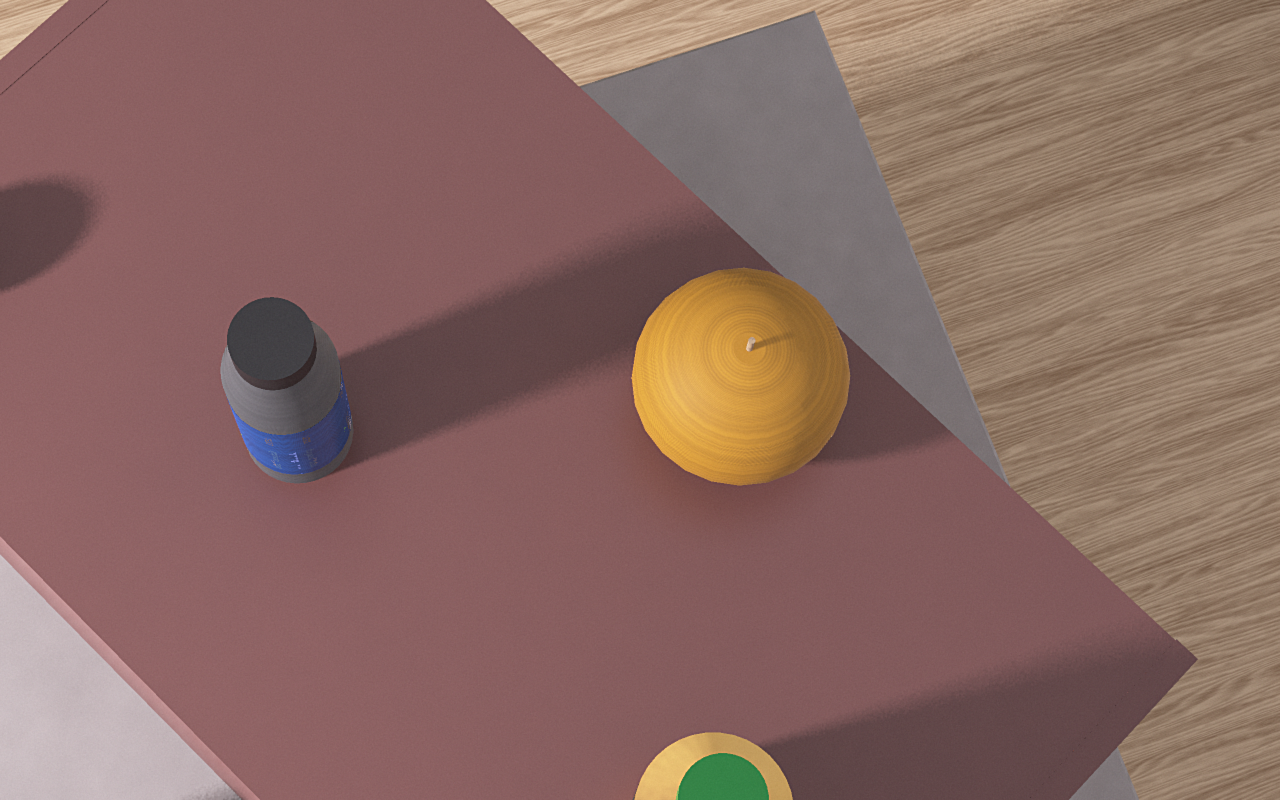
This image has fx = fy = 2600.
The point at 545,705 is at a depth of 0.995 meters.
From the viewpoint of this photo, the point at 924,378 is 1.473 meters away.
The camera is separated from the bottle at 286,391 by 0.913 meters.
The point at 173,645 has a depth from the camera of 0.994 meters.
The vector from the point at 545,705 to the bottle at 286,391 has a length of 0.170 meters.
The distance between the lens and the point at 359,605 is 1.002 meters.
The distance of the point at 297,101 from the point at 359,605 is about 0.210 meters.
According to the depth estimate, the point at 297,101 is 1.056 meters from the camera.
